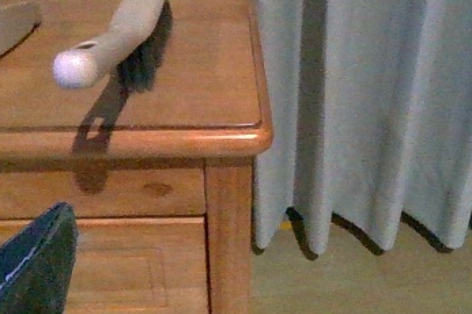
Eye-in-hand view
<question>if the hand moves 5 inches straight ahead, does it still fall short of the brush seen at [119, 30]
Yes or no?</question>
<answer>Yes</answer>
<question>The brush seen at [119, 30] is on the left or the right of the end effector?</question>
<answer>Left</answer>
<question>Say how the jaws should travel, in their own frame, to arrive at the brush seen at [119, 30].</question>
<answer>4.0 inches to the left, 3.2 inches down and 11.5 inches forward</answer>
